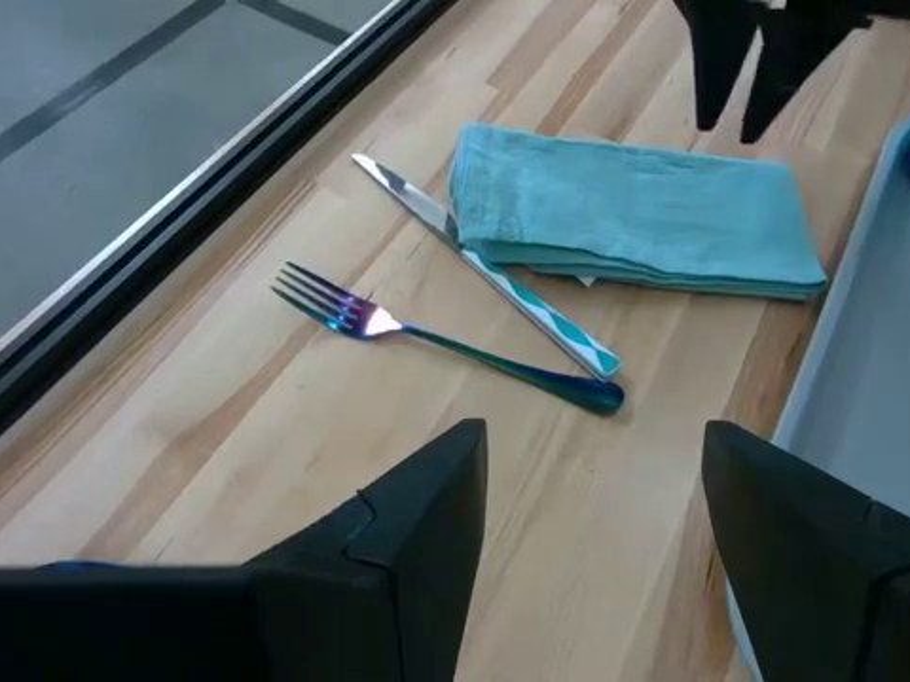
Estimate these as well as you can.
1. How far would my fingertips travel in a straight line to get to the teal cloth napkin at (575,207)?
approximately 318 millimeters
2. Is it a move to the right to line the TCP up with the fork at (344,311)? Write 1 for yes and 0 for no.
0
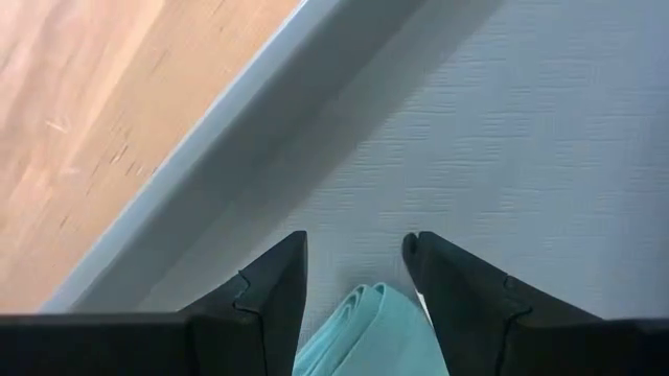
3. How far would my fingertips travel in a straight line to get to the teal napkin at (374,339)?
approximately 41 millimeters
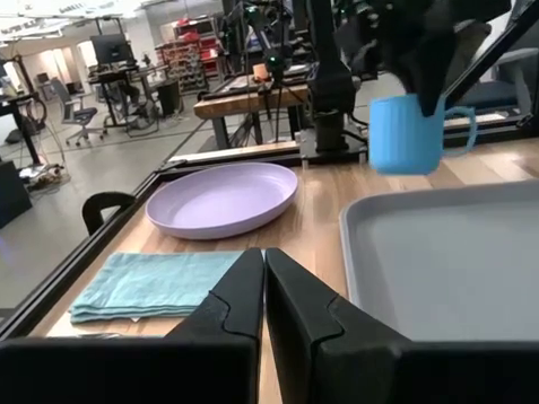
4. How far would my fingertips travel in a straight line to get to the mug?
approximately 382 millimeters
